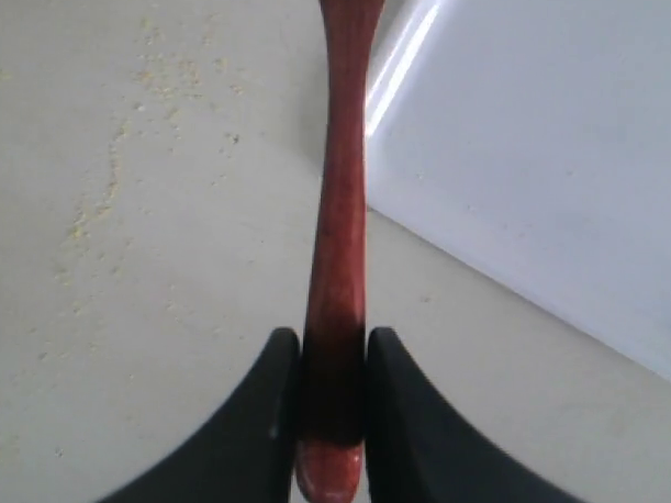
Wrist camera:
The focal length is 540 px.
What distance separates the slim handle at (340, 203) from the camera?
0.109 m
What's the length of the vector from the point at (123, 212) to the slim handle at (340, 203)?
0.214 m
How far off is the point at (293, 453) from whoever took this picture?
0.102 m
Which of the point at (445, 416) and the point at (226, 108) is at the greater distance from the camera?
The point at (226, 108)
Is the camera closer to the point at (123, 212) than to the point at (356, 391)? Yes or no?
No
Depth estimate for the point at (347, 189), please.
0.110 m
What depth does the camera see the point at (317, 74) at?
0.254 m
